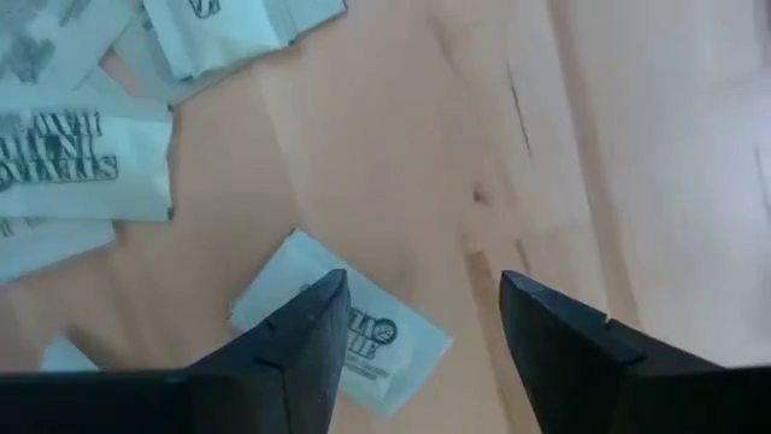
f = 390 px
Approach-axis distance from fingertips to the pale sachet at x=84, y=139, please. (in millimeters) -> Approximately 9 mm
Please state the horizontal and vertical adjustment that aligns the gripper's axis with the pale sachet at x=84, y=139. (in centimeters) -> Left 9.4 cm; up 3.9 cm
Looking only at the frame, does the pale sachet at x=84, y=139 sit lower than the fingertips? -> No
